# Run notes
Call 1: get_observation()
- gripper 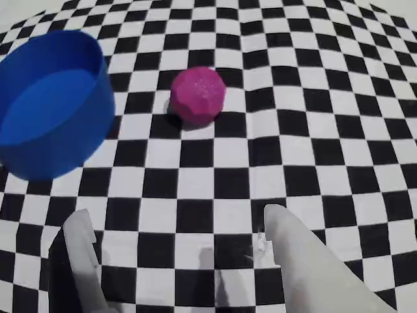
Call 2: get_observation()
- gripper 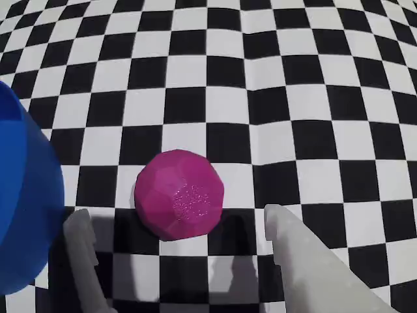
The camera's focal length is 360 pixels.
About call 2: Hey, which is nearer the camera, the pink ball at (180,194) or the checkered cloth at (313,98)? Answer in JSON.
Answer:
{"value": "pink ball"}
